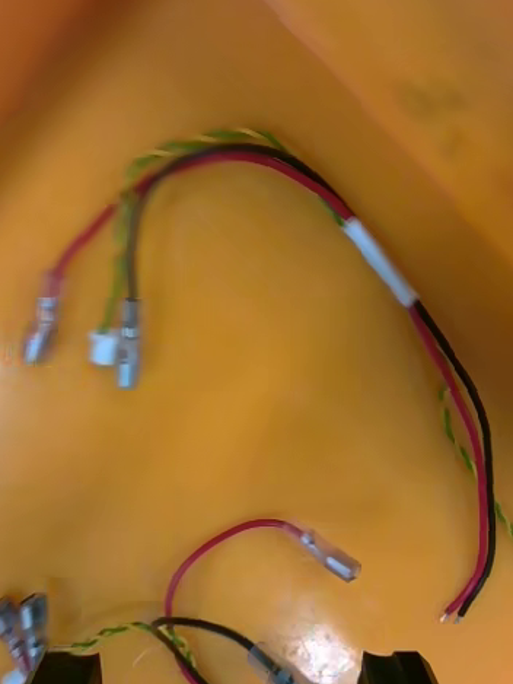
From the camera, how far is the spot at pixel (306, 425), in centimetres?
15.1
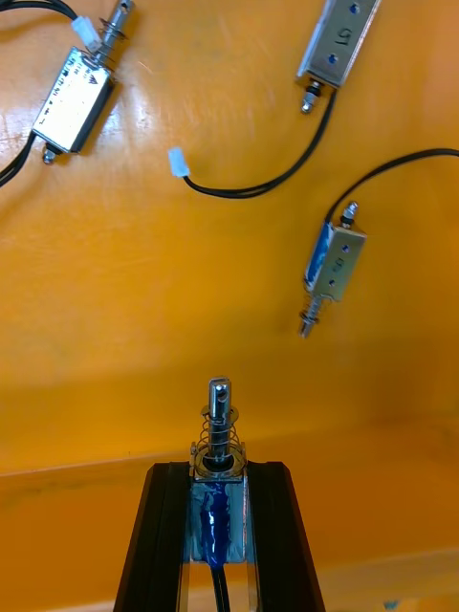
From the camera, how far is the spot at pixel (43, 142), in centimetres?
13.6
